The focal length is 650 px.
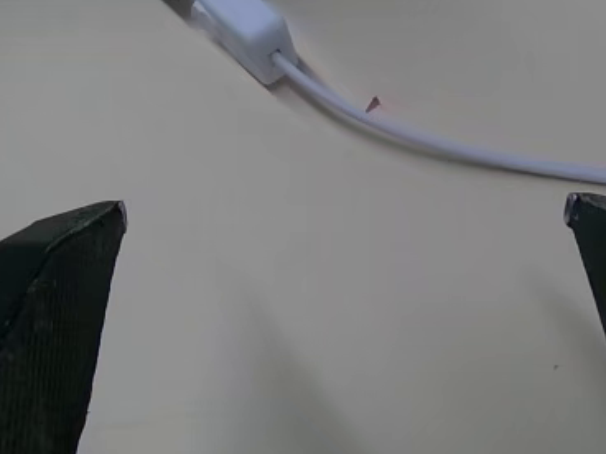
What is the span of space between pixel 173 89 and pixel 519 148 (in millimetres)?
108

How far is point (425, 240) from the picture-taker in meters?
0.175

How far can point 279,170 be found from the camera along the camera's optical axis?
7.51 inches

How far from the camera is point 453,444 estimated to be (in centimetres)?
14.9

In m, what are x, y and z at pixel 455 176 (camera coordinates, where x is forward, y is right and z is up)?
(0.183, 0.043, 0.014)

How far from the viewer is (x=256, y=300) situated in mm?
171

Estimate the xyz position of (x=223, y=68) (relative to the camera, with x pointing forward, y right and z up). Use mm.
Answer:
(208, -26, 52)

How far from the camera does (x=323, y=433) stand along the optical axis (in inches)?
6.13

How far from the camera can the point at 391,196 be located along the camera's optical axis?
0.600 ft

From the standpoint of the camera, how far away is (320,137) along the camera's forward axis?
0.194 metres

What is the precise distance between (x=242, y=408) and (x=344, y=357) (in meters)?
0.027

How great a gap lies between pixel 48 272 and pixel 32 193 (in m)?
0.137

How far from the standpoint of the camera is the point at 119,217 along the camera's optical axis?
0.099m

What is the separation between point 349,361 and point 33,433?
102 mm

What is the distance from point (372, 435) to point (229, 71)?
11.9cm

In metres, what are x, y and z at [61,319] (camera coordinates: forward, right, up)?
(0.076, -0.028, -0.011)

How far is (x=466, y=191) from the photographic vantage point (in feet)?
0.592
